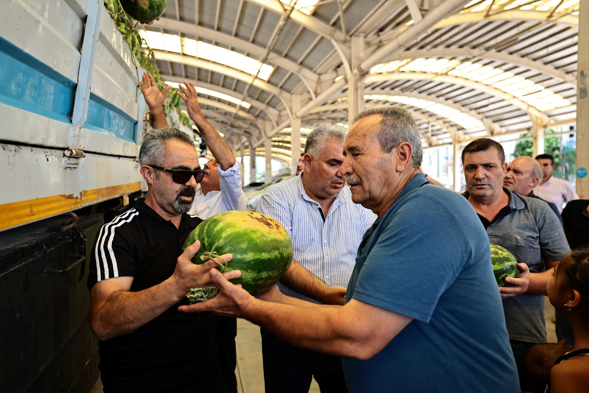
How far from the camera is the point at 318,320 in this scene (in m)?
1.36

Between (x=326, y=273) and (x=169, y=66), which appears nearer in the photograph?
(x=326, y=273)

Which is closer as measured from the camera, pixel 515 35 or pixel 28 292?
pixel 28 292

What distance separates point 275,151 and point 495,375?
5254 centimetres

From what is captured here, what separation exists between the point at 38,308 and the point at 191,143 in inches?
44.3

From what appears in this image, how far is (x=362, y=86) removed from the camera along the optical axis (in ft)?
44.7

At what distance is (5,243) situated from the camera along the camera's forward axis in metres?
1.46

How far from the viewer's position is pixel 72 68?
189 cm

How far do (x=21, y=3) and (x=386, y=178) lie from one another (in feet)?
5.02

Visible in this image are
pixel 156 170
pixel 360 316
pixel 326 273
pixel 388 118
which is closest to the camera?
pixel 360 316

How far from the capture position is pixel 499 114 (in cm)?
2433

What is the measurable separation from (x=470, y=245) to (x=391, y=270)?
0.31 metres

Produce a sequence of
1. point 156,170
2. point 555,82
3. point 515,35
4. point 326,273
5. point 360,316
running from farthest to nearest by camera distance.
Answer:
point 555,82
point 515,35
point 326,273
point 156,170
point 360,316

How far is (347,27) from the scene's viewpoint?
12742 mm

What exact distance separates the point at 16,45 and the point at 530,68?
1966 centimetres

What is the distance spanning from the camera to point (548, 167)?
6.81m

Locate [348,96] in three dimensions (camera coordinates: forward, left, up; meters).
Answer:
(13.64, -1.93, 3.54)

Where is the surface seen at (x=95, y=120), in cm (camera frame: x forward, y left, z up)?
(245, 126, 48)

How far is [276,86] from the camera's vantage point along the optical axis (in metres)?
20.1

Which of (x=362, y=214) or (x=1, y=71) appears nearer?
(x=1, y=71)

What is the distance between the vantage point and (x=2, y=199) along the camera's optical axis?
1285 mm

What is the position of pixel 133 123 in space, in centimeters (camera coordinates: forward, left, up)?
(365, 153, 70)

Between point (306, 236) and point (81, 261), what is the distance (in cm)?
134
